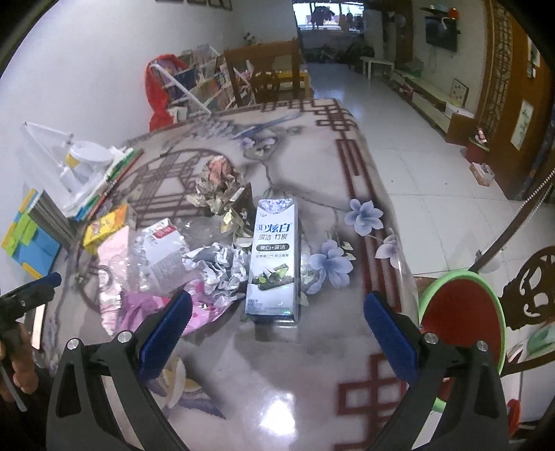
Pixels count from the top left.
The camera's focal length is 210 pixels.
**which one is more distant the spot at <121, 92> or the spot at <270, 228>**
the spot at <121, 92>

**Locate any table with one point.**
<278, 382>

